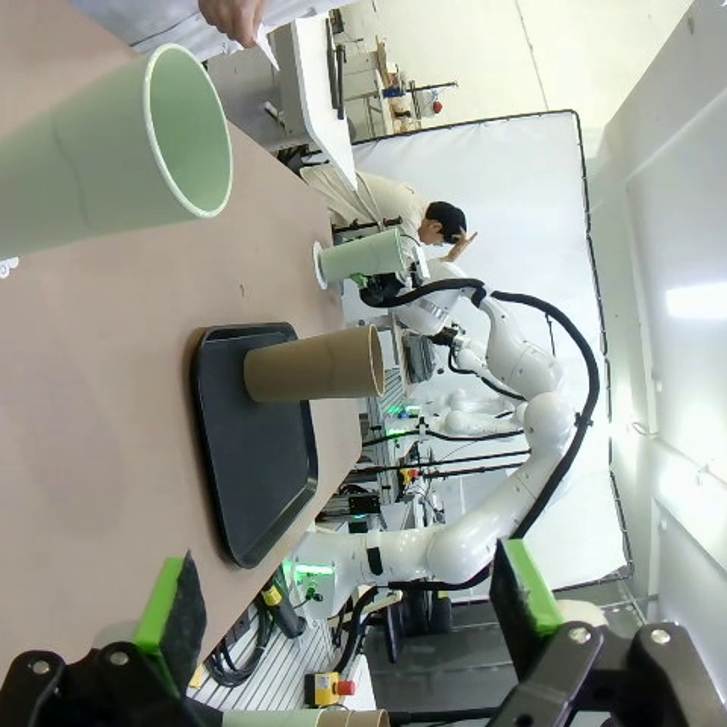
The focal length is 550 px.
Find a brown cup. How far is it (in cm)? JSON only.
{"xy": [338, 364], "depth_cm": 60.2}
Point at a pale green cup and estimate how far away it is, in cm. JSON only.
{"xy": [129, 155], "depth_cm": 19.8}
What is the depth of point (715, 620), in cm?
268.0
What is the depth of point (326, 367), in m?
0.605
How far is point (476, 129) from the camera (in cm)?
334.8
